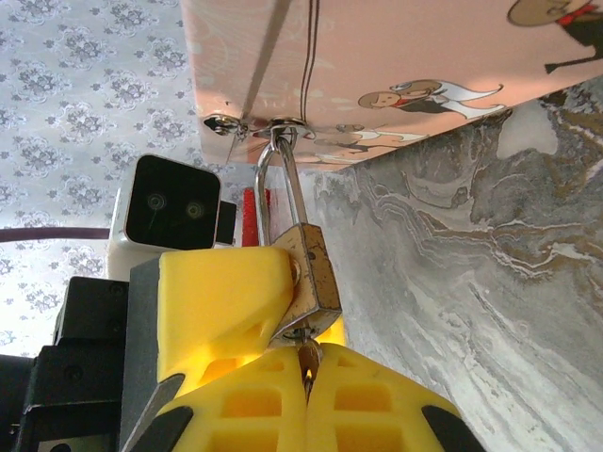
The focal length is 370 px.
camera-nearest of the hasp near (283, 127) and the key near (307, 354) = The key
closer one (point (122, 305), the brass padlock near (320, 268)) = The brass padlock near (320, 268)
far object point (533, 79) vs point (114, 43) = Point (114, 43)
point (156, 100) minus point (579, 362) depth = 20 in
